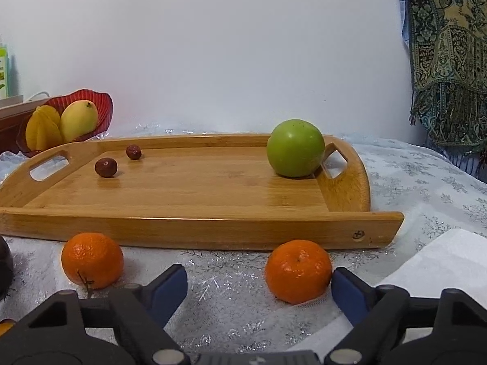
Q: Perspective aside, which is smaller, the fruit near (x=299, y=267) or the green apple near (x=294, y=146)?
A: The fruit.
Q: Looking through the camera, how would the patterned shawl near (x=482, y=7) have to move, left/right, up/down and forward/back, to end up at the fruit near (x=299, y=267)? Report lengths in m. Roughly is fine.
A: Left: 0.54 m / down: 0.51 m / back: 0.34 m.
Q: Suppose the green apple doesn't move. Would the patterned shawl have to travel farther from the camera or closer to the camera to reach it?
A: Closer.
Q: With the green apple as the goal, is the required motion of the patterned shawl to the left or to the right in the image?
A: Left.
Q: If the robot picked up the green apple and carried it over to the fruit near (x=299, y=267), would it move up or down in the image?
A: Down.
